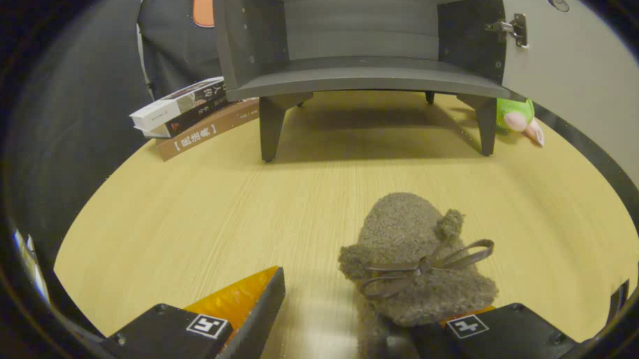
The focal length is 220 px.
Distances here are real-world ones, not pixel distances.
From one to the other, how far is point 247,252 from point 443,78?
12.44 inches

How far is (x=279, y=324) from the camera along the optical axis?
135 mm

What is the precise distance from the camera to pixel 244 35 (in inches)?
8.75

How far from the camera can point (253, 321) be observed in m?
0.083

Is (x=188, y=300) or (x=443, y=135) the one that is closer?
(x=188, y=300)

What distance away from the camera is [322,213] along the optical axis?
0.237 m

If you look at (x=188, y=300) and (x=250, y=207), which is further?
(x=250, y=207)

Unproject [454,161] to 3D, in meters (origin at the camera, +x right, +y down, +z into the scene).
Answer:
(0.200, -0.032, 0.289)

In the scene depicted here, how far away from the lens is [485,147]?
0.924 feet

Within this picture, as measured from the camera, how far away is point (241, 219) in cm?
24.0

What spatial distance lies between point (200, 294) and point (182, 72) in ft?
2.660

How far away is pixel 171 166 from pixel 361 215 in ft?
1.203

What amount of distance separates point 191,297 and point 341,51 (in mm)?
552

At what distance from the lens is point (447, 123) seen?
39.0 cm

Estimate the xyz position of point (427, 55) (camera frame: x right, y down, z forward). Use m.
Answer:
(0.242, -0.334, 0.397)

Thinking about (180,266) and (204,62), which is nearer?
(180,266)

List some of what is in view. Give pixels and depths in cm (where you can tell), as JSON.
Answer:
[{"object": "wooden table", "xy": [190, 222], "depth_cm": 23.9}, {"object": "fuzzy brown shoe", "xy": [411, 262]}, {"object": "dark grey shoe cabinet", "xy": [364, 76], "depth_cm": 22.5}]

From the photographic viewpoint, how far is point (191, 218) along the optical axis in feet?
0.802
